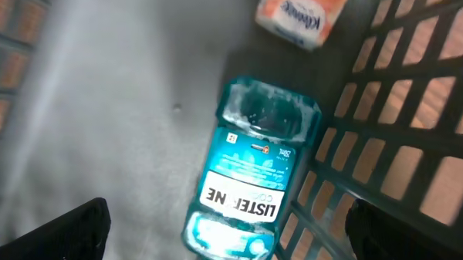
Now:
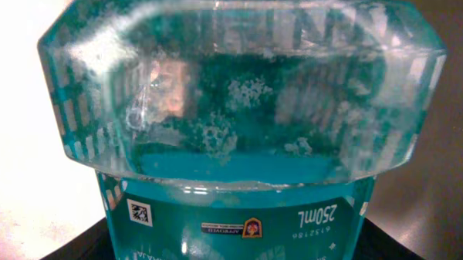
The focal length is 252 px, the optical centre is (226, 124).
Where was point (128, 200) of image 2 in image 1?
moved
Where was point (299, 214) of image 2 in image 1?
moved
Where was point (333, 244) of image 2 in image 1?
on the gripper
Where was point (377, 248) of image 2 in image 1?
on the gripper
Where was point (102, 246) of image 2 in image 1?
on the gripper
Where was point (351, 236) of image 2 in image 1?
on the gripper
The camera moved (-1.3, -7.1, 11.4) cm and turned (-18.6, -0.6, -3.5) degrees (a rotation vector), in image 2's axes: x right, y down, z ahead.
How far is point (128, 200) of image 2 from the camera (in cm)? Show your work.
Match in image 1: it moved, so can't triangulate
Depth ≈ 5.8 cm
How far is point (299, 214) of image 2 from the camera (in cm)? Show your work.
Match in image 1: it moved, so can't triangulate
Depth ≈ 5.5 cm
